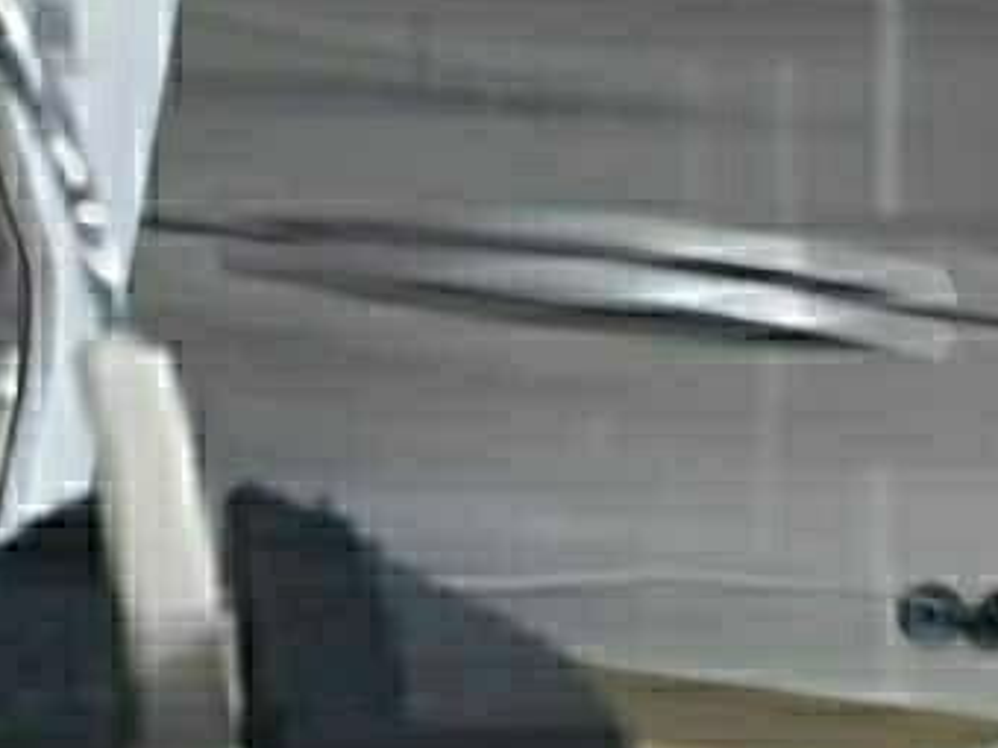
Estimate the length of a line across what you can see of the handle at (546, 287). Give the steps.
True size ~ 68.9 cm
Endpoints: (224, 256), (951, 328)
Size in pixels = sqrt((951 - 224)**2 + (328 - 256)**2) = 731 px
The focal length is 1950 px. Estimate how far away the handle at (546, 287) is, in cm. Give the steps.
Distance = focal length * true size / size in pixels = 1950 * 68.9 / 731 = 183.8 cm
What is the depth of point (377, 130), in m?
1.915
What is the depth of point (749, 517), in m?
1.792
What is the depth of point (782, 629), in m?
1.764
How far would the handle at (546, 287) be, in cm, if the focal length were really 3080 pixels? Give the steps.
Distance = focal length * true size / size in pixels = 3080 * 68.9 / 731 = 290.3 cm
